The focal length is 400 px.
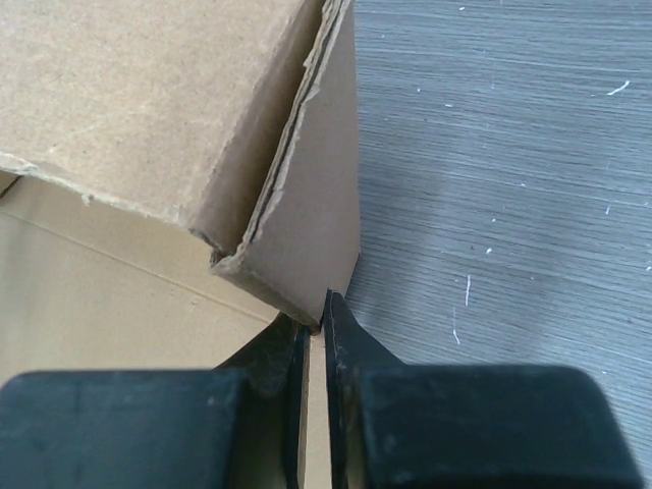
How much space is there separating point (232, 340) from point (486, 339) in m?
0.148

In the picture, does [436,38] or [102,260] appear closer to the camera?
[436,38]

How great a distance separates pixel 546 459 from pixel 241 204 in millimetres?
57

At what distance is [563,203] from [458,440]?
22.3 cm

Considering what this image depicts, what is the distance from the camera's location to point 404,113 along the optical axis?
24.7 centimetres

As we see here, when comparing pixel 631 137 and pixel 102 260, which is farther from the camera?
pixel 102 260

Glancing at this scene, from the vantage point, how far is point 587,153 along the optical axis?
215 mm

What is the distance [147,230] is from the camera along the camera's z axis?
0.891 ft

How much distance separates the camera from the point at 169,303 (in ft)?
0.846

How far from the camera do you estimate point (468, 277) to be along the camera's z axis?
0.223 m

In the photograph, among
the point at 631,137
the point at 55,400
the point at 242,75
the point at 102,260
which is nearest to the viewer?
the point at 55,400

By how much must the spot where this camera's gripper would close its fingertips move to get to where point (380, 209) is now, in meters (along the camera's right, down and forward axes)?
(0.038, -0.042, 0.093)

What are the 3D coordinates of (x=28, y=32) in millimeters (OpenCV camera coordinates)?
(-57, -42, 77)

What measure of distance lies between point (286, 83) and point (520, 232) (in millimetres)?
184

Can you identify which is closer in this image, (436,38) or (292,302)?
(292,302)

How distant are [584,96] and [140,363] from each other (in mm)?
310

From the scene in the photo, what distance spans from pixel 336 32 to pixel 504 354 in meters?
0.189

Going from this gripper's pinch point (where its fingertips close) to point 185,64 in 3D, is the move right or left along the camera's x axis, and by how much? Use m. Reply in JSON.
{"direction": "left", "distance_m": 0.022}

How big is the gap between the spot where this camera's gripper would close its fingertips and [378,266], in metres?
0.096

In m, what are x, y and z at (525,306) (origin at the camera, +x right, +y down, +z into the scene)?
(0.109, 0.030, 0.212)

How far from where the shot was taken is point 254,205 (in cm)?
7.5

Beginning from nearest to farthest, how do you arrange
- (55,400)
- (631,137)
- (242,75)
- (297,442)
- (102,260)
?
(55,400) → (242,75) → (297,442) → (631,137) → (102,260)

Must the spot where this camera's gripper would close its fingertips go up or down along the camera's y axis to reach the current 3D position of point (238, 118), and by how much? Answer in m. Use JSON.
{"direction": "up", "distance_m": 0.040}

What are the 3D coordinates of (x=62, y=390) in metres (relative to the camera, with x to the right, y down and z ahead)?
(-0.022, 0.012, 0.034)

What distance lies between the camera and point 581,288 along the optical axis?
0.676 feet

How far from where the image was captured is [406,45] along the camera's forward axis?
0.253m

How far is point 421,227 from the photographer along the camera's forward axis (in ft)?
0.768
